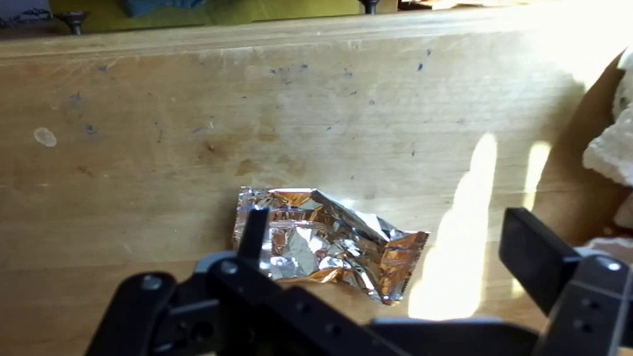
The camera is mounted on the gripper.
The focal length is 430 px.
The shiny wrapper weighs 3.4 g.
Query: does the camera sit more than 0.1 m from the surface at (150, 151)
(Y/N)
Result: Y
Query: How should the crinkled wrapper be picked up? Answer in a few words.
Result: Gently, without squeezing hard.
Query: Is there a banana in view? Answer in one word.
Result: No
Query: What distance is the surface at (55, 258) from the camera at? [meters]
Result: around 0.380 m
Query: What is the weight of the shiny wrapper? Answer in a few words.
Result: 3.4 g
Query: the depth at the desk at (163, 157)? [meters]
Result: around 0.345 m
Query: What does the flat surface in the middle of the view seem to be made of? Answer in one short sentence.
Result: It seems to be made of wood.
